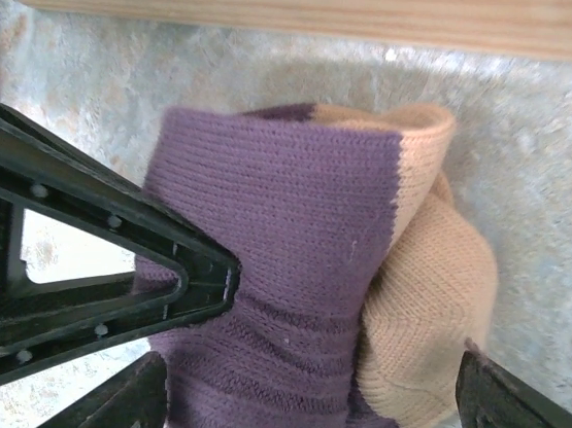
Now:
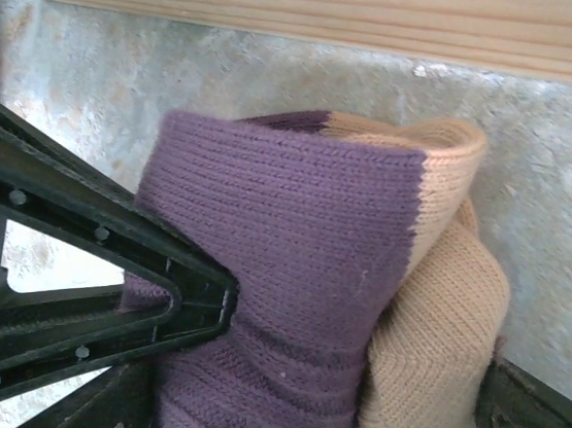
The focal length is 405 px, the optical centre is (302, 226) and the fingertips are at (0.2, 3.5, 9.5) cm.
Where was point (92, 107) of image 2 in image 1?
[88, 108]
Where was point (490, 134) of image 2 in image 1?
[454, 107]
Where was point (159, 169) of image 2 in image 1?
[163, 161]
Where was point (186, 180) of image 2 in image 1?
[189, 170]
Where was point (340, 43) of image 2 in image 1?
[317, 33]
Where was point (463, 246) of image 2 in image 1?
[441, 216]
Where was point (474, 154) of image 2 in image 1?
[444, 133]
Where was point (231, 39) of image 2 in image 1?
[217, 36]
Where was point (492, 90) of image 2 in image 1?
[454, 67]
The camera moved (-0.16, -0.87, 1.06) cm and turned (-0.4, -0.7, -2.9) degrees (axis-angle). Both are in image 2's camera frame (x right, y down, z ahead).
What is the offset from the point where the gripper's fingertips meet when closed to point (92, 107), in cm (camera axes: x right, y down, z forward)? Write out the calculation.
Same point in image 1: (88, 108)
Lens distortion: small
Without the rotation = (88, 108) rotated by (0.4, 0.7, 2.9) degrees = (100, 95)
Parallax in y = 95 - 107 = -12 px
Pixels from centre = 95 - 226 = -131 px
Depth = (focal length × move down - pixels from centre × move ahead) / parallax = (405 × (-0.87) - (-131) × 1.06) / (-12) = (-352.35 - (-138.86)) / (-12) = -213.49 / (-12) = 17.8 cm
Right of the camera ≈ -9.4 cm
Down from the camera ≈ -5.3 cm
Offset = (right, down, depth) - fingertips = (-9.4, -5.3, 17.8) - (0.2, 3.5, 9.5) = (-9.6, -8.8, 8.3) cm
Between the fingers? no
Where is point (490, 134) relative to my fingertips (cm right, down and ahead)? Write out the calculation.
Same point in image 1: (454, 107)
Lens distortion: small
Without the rotation = (454, 107) rotated by (0.4, 0.7, 2.9) degrees = (466, 111)
Parallax in x = 466 - 490 = -24 px
Pixels from centre = 466 - 302 = 164 px
Depth = (focal length × move right - pixels from centre × move ahead) / parallax = (405 × (-0.16) - 164 × 1.06) / (-24) = (-64.8 - 173.84) / (-24) = -238.64 / (-24) = 9.9 cm
Right of the camera = (x - centre x) × depth / focal length = (490 - 302) × 9.9 / 405 = 4.6 cm
Down from the camera = (y - centre y) × depth / focal length = (134 - 226) × 9.9 / 405 = -2.2 cm
Offset = (right, down, depth) - fingertips = (4.6, -2.2, 9.9) - (0.2, 3.5, 9.5) = (4.4, -5.7, 0.4) cm
Between the fingers? no
